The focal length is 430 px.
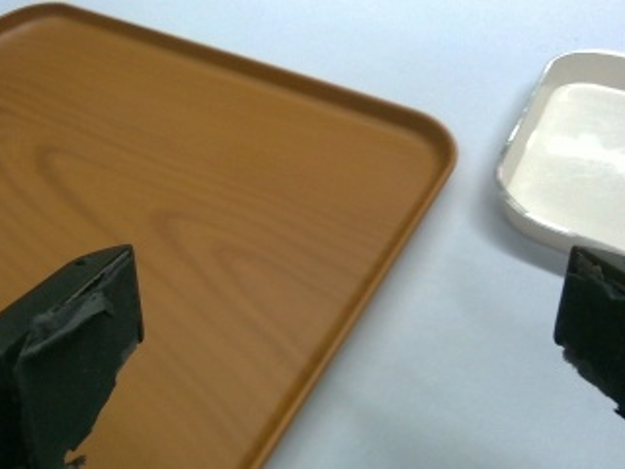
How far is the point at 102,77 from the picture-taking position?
0.291 meters

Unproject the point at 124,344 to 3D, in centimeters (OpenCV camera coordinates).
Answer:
(-3.6, 2.1, 8.1)

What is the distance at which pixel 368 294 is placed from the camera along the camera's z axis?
0.164 metres

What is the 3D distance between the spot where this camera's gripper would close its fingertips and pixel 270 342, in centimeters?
6.6

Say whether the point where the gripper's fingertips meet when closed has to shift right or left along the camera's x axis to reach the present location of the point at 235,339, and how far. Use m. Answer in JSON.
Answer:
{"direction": "left", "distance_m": 0.038}

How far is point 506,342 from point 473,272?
3.2cm

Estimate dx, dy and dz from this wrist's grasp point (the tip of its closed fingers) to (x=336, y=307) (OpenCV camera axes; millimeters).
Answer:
(2, 23, 59)

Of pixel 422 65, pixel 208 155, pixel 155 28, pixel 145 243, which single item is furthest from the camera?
pixel 155 28

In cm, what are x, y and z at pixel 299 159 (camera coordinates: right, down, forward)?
(-0.7, -4.0, 22.6)

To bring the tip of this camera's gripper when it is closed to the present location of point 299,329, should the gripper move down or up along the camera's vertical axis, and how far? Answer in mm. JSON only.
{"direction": "down", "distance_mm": 31}

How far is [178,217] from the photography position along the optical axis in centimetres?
20.6

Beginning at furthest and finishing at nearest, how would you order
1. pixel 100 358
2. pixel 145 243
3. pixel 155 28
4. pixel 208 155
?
pixel 155 28 > pixel 208 155 > pixel 145 243 > pixel 100 358

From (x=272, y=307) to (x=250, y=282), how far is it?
0.052ft

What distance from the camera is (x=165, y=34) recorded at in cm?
30.4

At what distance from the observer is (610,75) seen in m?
0.249

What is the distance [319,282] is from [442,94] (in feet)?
0.506

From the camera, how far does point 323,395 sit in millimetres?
152

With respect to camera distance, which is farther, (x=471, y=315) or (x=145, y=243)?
(x=145, y=243)

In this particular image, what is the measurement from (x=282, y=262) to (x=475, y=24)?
0.250 metres

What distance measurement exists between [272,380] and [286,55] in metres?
0.232

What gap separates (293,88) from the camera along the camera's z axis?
0.857ft

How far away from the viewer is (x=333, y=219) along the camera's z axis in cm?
19.9

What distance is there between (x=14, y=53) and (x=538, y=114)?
14.65 inches

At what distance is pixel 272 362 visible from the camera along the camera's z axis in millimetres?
158

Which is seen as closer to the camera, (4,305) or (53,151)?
(4,305)

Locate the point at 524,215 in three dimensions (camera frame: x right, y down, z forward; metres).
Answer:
(0.090, -0.008, 0.180)

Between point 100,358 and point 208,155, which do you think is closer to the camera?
point 100,358
